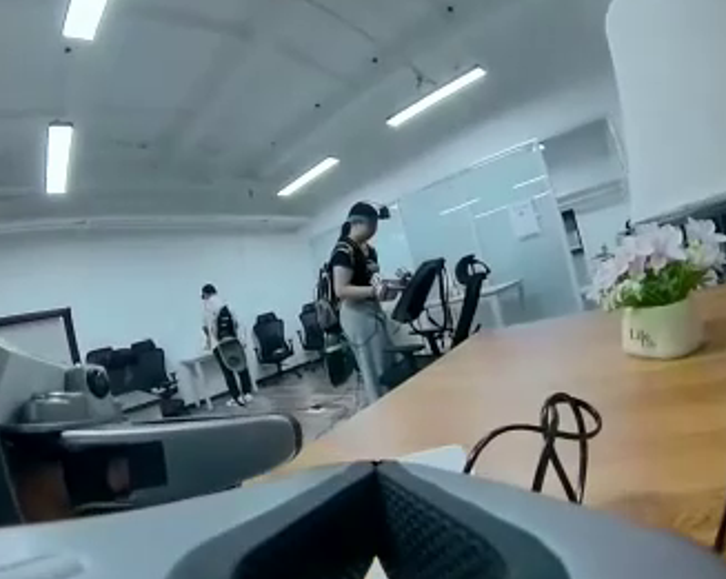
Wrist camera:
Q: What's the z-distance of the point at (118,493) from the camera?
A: 0.11 meters
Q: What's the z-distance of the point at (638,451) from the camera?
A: 0.22 meters
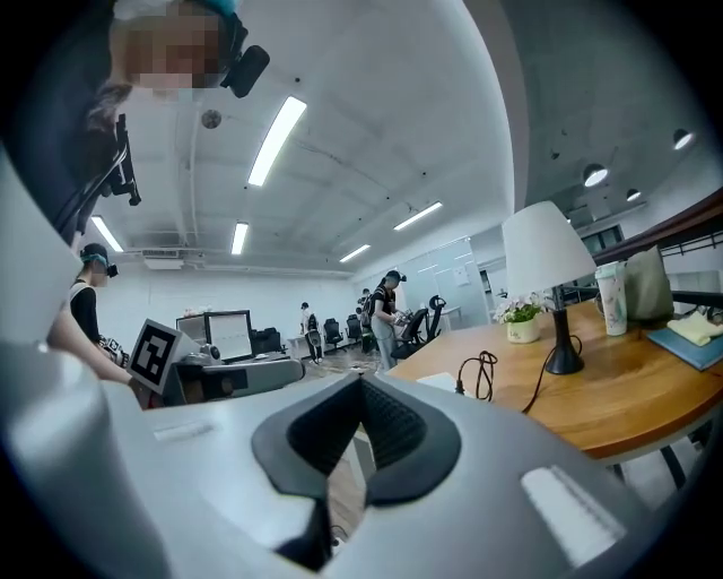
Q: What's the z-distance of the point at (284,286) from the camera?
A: 4.86 meters
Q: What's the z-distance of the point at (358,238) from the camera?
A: 5.15 meters
